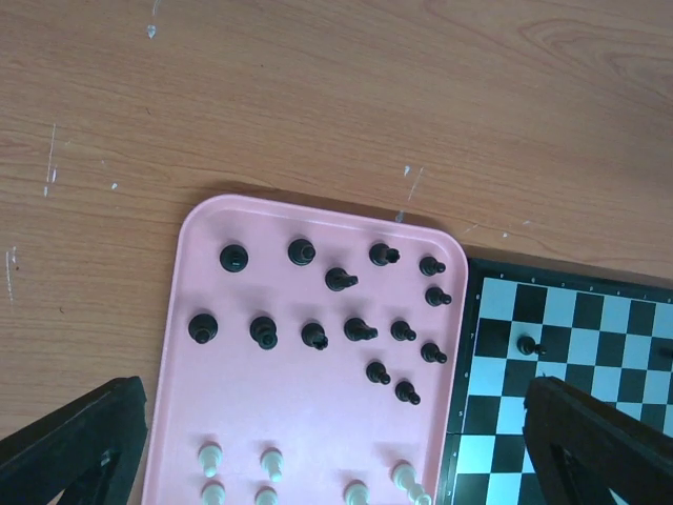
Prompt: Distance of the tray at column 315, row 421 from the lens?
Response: 31.0 cm

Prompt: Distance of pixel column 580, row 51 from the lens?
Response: 37.1 cm

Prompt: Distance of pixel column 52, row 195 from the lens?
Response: 26.1 cm

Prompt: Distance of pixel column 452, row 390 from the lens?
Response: 32.9 cm

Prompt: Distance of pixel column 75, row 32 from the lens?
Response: 26.2 cm

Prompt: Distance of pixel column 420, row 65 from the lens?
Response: 32.8 cm

